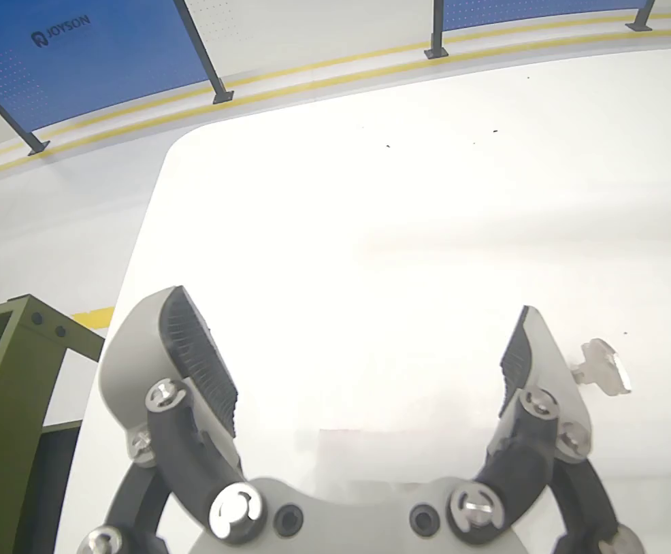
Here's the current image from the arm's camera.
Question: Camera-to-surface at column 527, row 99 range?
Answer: Roughly 1.1 ft.

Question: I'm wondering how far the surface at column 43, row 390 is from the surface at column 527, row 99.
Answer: Estimated: 1.7 ft.

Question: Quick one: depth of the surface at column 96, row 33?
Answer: Its depth is about 6.0 ft.

